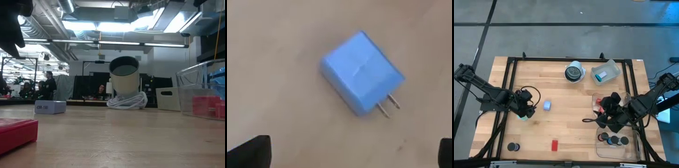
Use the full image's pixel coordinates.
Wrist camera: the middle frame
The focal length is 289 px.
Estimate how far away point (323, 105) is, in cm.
24.8
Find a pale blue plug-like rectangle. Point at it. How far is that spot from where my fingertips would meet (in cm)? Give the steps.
Where the fingertips would meet: pixel (353, 149), depth ≈ 11.0 cm
Pale blue plug-like rectangle: pixel (361, 73), depth ≈ 23.0 cm
Forward = object depth - fingertip depth = 23.0 - 11.0 = 12.0 cm
Right of the fingertips ≈ 1.8 cm
Down from the fingertips ≈ -3.9 cm
Distance = √(forward² + right² + down²) = √(12.0² + 1.8² + (-3.9)²) = 12.7 cm
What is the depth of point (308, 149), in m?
0.24
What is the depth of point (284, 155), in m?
0.23
